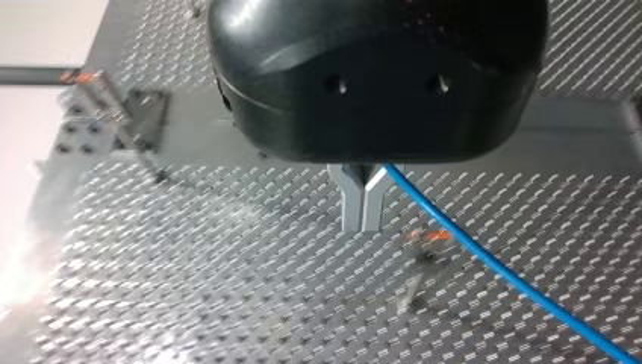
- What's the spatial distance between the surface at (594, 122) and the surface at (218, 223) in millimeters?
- 461 millimetres
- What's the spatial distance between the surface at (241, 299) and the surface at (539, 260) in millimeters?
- 304 millimetres
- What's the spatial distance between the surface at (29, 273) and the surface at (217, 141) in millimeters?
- 240 millimetres
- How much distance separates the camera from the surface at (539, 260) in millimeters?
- 471 millimetres
